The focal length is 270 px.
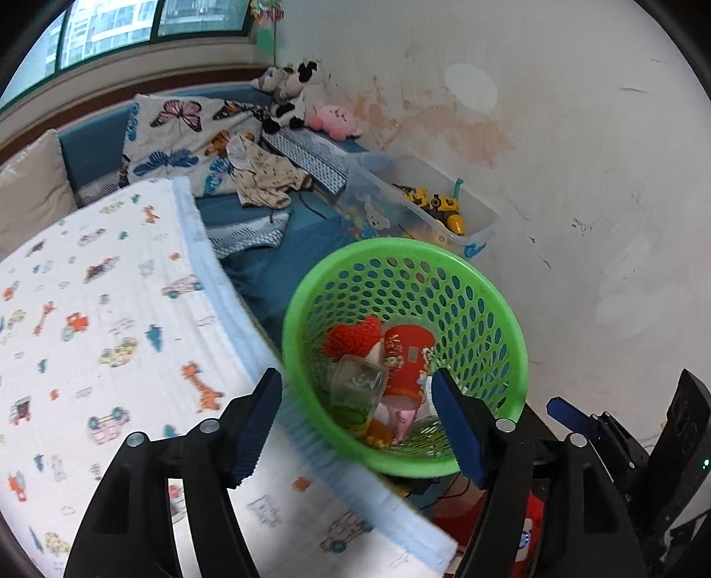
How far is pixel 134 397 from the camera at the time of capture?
174mm

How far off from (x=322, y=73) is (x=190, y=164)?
659 mm

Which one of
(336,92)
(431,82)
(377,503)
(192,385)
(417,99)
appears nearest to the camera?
(377,503)

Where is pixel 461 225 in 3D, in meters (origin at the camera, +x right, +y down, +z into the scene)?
(0.315, -0.229, 0.743)

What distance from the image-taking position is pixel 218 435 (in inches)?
2.66

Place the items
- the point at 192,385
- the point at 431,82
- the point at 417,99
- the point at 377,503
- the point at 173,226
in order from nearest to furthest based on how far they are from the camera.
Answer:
the point at 377,503 → the point at 192,385 → the point at 173,226 → the point at 431,82 → the point at 417,99

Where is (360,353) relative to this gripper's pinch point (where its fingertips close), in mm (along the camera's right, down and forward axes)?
(8, 38, 256)

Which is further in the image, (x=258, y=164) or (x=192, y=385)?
(x=258, y=164)

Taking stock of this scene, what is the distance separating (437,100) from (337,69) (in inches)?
20.77

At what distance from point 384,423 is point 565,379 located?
2.755 ft

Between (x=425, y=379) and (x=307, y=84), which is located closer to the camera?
(x=425, y=379)

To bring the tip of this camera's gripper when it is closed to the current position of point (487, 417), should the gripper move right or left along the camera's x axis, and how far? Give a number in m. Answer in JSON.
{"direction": "right", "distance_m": 0.045}

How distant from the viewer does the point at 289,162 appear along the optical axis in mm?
961

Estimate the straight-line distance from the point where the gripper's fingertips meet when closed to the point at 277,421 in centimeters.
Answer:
11.9

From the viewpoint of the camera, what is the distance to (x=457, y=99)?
651mm

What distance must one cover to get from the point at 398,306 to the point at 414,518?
29.9 cm

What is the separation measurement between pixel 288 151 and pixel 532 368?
50.25 inches

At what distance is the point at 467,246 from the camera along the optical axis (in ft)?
2.094

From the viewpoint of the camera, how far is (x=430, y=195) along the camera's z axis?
86.3 centimetres

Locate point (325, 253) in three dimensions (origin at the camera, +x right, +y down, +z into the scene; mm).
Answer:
(-85, -143, 790)

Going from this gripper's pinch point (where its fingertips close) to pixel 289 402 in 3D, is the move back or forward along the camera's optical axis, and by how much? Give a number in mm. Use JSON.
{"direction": "forward", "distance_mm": 89}

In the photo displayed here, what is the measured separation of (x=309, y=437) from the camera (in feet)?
0.673

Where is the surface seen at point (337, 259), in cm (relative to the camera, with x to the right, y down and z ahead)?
(-1.9, -4.7, 29.6)

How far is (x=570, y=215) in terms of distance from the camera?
573mm

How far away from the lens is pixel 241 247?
0.708 meters

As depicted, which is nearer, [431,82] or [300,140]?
[431,82]

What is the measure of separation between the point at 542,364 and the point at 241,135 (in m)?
1.455
